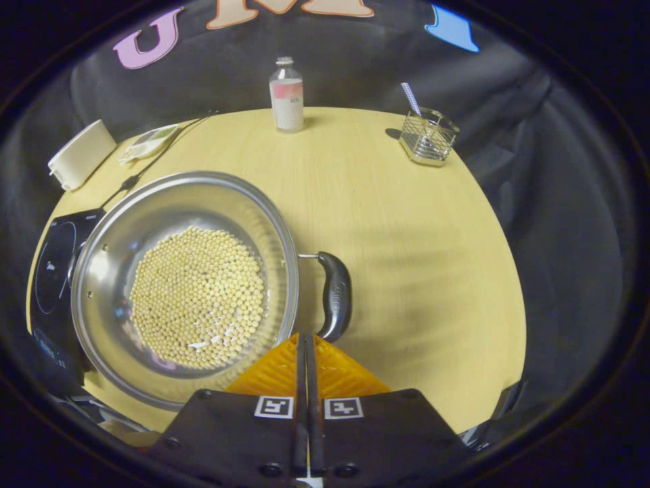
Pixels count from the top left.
Give me the range from the camera to the bench at (403, 224).
1: 450 mm 2: 721 mm 3: 175 mm 4: 280 mm

4

Which of the surface at (343, 107) and the surface at (248, 249) is at the greater distance from the camera?
1: the surface at (248, 249) 2: the surface at (343, 107)

2

Estimate depth: the surface at (416, 99).
1: 214 mm 2: 419 mm

2

is the surface at (363, 143) nearer to camera compared to the surface at (388, 271)
1: No 2: Yes

1

